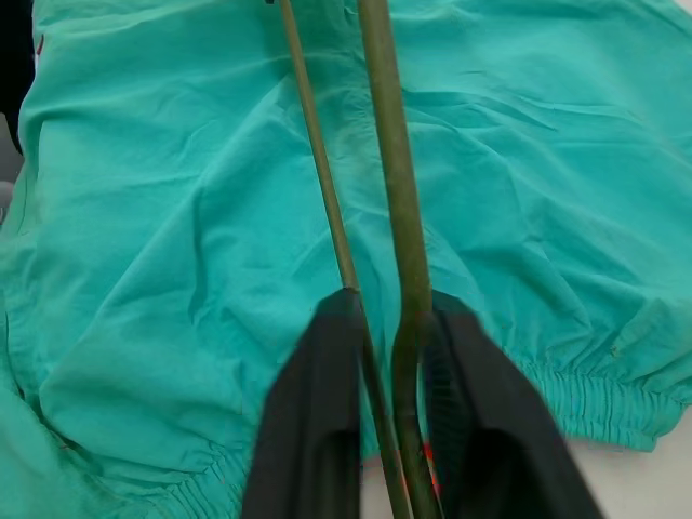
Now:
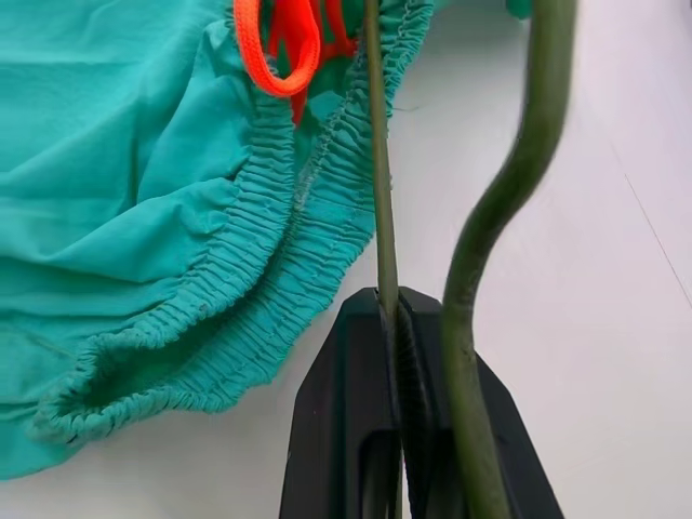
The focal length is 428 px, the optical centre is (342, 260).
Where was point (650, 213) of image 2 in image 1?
out of view
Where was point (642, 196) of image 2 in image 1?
out of view
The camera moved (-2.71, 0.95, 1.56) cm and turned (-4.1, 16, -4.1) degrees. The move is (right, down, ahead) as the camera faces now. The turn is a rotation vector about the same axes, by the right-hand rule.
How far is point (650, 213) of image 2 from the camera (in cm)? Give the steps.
Same point in image 1: out of view, so can't triangulate
Estimated depth ≈ 28.9 cm
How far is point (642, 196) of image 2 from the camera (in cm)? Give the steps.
Same point in image 1: out of view, so can't triangulate
Estimated depth ≈ 29.1 cm
